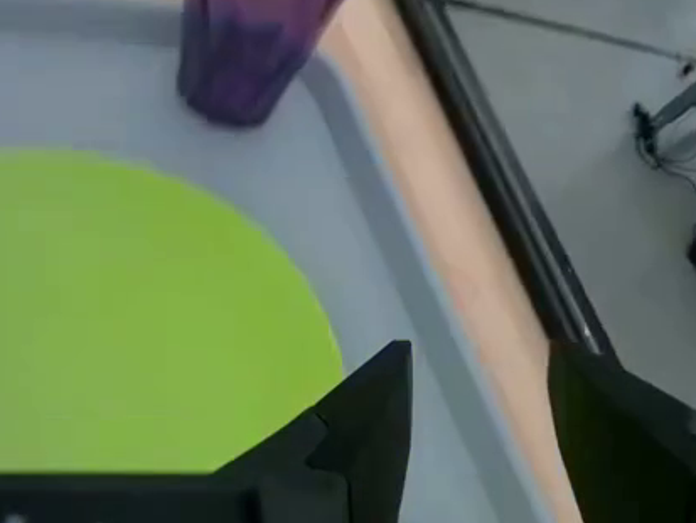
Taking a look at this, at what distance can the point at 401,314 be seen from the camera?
0.344m

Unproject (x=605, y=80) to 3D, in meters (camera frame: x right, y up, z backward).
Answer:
(1.273, 0.899, -2.542)

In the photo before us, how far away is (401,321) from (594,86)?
254.9 centimetres

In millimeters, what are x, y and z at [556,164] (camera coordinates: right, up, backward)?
(815, 379, -2035)

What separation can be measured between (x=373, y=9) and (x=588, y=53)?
2552 millimetres

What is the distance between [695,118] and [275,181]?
3119mm

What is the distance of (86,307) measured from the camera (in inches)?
10.28

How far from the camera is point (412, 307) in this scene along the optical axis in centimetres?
34.6

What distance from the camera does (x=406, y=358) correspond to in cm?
9.6

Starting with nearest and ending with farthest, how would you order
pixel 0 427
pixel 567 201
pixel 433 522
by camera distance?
1. pixel 0 427
2. pixel 433 522
3. pixel 567 201

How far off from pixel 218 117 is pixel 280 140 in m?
0.041

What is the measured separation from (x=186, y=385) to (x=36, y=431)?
0.189 feet

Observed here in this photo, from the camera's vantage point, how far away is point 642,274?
76.59 inches

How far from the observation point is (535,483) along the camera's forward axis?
31.3 cm

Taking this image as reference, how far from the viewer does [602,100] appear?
2.436 meters

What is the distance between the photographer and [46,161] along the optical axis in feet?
0.916

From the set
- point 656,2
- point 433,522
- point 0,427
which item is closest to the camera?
point 0,427

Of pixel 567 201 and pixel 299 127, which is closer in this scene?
pixel 299 127

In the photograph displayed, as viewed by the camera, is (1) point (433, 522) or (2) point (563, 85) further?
(2) point (563, 85)

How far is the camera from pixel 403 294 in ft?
1.146

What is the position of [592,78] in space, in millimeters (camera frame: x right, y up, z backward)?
(1177, 884, -2489)

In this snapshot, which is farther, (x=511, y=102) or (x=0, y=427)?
(x=511, y=102)

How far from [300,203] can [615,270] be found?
1839 mm
